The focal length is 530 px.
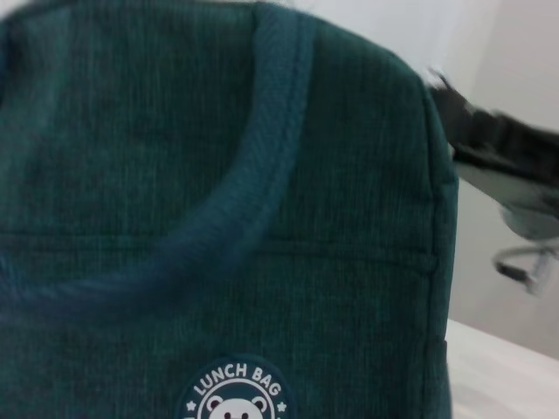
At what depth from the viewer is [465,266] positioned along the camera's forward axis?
53.35 inches

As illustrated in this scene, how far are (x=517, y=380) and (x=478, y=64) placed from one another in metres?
1.001

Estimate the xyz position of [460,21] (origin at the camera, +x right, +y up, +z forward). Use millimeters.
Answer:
(404, 415, 1167)

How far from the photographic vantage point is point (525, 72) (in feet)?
4.258

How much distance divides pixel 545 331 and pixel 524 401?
2.915 feet

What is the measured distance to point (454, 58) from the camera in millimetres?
1212

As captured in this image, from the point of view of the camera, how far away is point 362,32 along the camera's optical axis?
839mm

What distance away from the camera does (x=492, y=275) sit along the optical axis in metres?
1.328

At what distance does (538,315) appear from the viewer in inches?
50.41

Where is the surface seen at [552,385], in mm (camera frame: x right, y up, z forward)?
(285, -179, 551)

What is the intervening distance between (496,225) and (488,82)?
0.355 metres

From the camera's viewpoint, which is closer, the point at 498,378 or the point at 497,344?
the point at 498,378

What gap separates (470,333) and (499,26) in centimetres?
96.0

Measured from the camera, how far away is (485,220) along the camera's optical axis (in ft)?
4.376

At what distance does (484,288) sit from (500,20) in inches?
26.14

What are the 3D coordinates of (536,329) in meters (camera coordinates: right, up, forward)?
(0.625, -0.281, 1.281)

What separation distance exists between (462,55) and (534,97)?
0.213 metres

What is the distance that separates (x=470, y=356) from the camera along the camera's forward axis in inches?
22.45

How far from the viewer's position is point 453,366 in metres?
0.522
